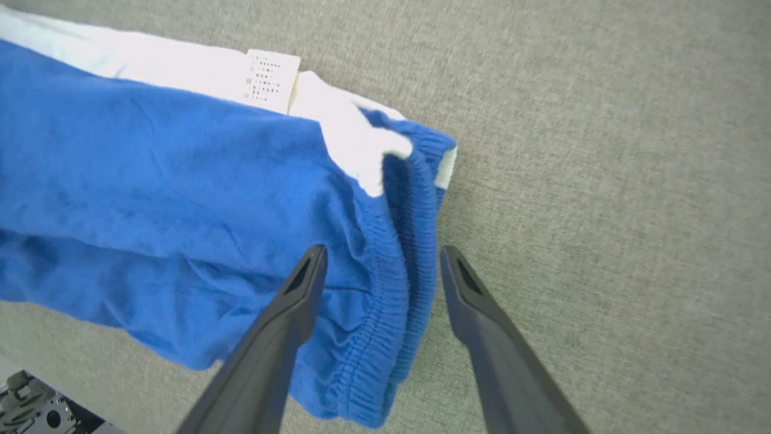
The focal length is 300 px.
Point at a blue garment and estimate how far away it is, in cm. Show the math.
Pixel: (175, 188)
Opposite edges: (180, 363), (229, 102)
Span in pixels = √((229 - 180)² + (363 - 102)²) = 266 px
Actual span ≈ 12.0 cm
Distance = focal length × actual span / span in pixels = 300 × 12.0 / 266 = 13.5 cm
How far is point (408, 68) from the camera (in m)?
0.145
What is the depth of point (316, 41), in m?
0.149
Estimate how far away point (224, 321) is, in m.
0.128
